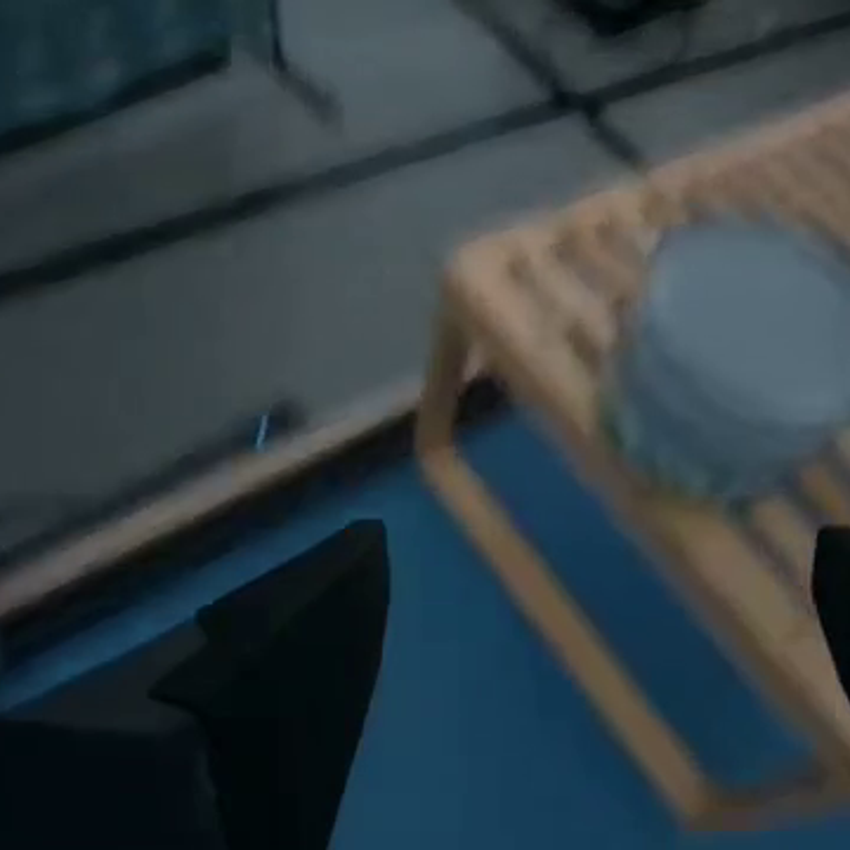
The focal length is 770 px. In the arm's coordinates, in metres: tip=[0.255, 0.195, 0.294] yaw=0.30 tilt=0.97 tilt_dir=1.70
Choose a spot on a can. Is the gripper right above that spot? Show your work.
Can: pixel (747, 355)
Spot straight below the gripper: (409, 836)
Error right in the image ≈ 0.072 m
Error up in the image ≈ 0.108 m
Image right, in the arm's axes = (cos(yaw), sin(yaw)) = (cos(0.30), sin(0.30)) = (0.955, 0.296)
Image up, in the arm's axes = (-sin(yaw), cos(yaw)) = (-0.296, 0.955)
Move = error right · image right + error up · image up = 0.072 · (0.955, 0.296) + 0.108 · (-0.296, 0.955) = (0.037, 0.124) m
Goal = tip + move = (0.255, 0.195) + (0.037, 0.124) = (0.292, 0.319) m
Length of the move = √(0.037² + 0.124²) = 0.129 m
Lined up (within 0.02 m)? 0.129 ≥ 0.02, so no
